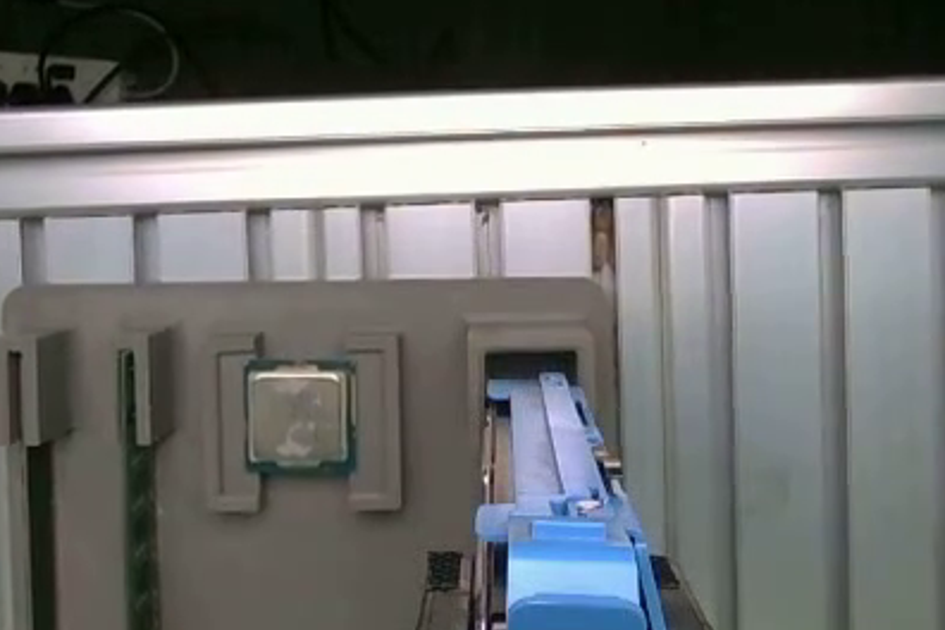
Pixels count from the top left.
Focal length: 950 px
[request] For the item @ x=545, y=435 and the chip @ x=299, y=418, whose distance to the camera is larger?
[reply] the chip
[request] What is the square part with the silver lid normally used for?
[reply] Running a computer's instructions
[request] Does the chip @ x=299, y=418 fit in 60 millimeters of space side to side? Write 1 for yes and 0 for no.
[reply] 1
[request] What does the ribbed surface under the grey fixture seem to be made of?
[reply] It seems to be made of metal, probably aluminium.
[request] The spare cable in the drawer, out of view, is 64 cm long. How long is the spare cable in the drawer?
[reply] The spare cable is 64 cm long.
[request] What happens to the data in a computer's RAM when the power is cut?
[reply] It is lost
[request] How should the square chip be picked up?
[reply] Gently, by its edges
